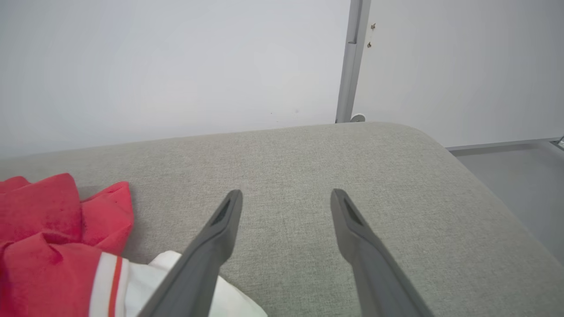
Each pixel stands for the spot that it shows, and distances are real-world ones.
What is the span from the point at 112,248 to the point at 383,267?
0.693 feet

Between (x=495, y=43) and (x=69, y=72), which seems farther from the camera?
(x=495, y=43)

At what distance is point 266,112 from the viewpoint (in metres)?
0.527

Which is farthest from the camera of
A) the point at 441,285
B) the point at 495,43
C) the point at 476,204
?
the point at 495,43

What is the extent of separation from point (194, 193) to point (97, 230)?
0.095 meters

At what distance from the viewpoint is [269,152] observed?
0.318 m

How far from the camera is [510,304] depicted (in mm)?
171

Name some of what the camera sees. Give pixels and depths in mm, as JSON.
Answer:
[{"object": "grey upright post", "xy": [350, 62], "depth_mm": 503}, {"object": "pale wall", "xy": [176, 65], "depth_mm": 435}]

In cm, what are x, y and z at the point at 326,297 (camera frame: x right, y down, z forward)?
(3.7, 11.4, 17.6)

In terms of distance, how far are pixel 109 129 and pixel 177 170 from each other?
0.328 metres

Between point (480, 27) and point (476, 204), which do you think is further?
point (480, 27)

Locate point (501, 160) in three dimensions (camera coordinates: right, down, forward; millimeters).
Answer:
(786, 10, 750)

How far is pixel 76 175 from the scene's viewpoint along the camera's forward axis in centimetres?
30.0

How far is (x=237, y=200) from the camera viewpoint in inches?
3.84

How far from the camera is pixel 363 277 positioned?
0.068 metres

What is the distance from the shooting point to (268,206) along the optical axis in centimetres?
24.4

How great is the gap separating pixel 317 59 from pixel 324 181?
0.318m

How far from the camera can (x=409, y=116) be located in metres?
0.626
